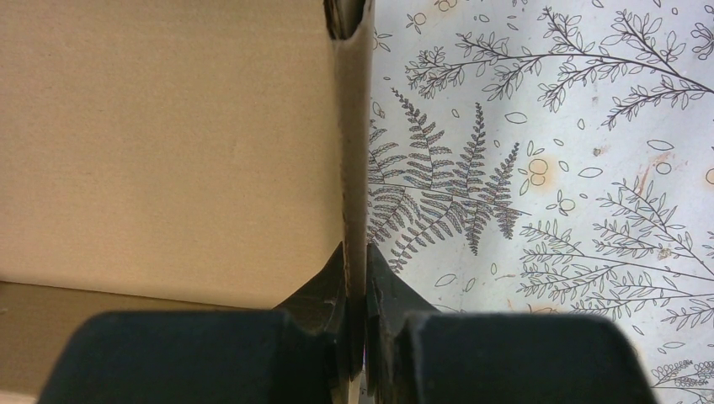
Q1. how far between point (534, 163) and point (682, 78)
Answer in cm.
A1. About 7.3cm apart.

Q2. Estimate how far from the lens point (388, 196) is. Answer in cm.
A2. Point (388, 196) sits about 19.9cm away.

Q3. Judging by depth only, is point (135, 280) nearer to the viewer than point (87, 178)?
A3. No.

Q4. Could you tell me how far apart point (87, 178) and point (388, 196) really are? Answer in cm.
A4. About 14.8cm apart.

Q5. What's the distance from my viewpoint to point (480, 140)? Answer in cm.
A5. It's about 18.5cm away.

Q6. Find the depth of point (318, 210). Answer in cm.
A6. Roughly 16.1cm from the viewpoint.

